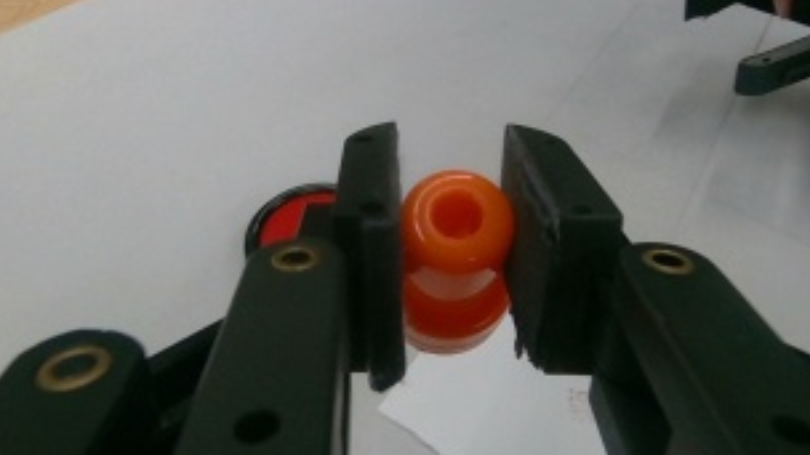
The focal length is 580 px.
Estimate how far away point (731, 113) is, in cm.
37.2
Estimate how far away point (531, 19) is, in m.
0.420
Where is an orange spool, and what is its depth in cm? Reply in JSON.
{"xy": [454, 208], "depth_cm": 10.4}
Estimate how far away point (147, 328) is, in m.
0.231
